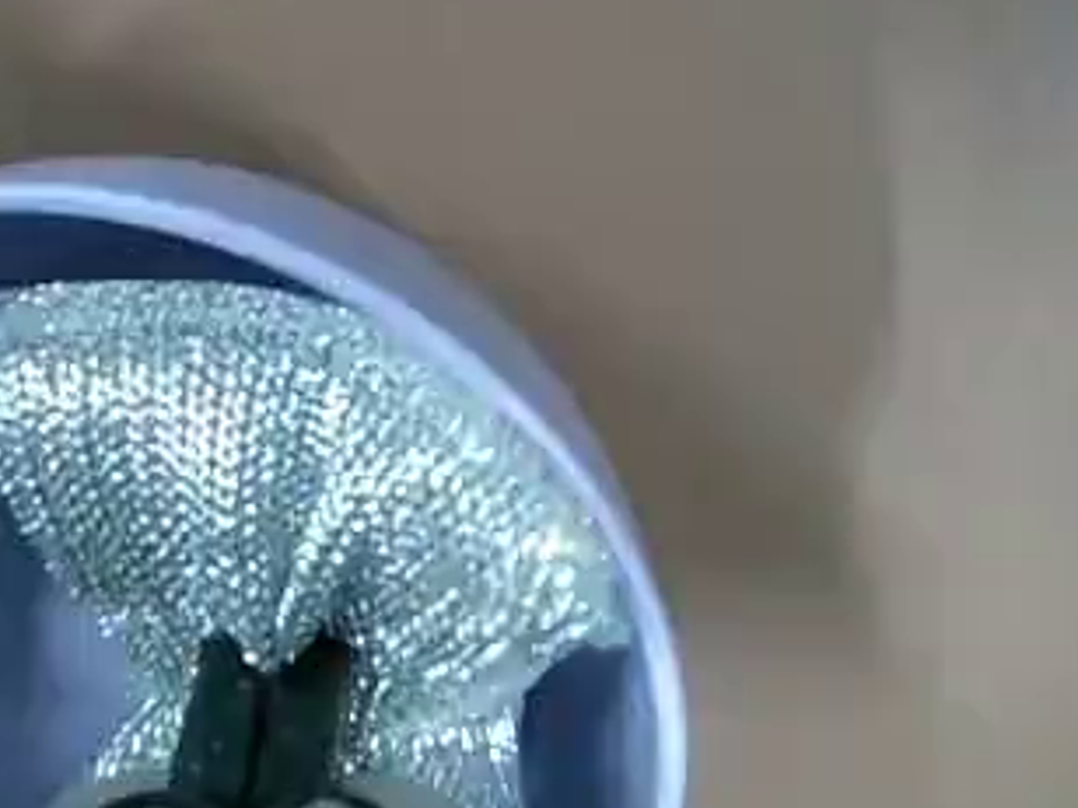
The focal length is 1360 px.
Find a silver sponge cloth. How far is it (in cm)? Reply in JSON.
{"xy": [222, 452], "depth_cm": 16.0}
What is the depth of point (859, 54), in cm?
17.7
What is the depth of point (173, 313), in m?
0.16
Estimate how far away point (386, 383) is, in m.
0.15
